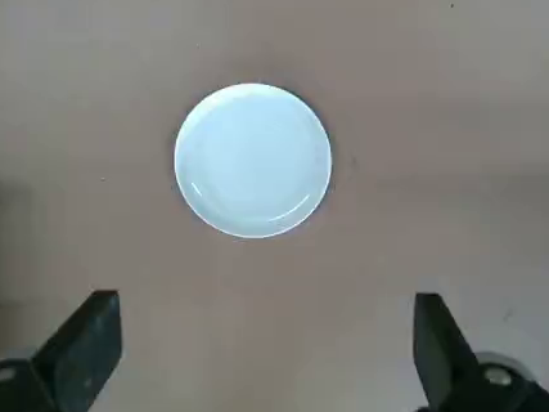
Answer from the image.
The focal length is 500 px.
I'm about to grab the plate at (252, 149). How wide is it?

184 mm

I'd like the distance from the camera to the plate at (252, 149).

594 mm

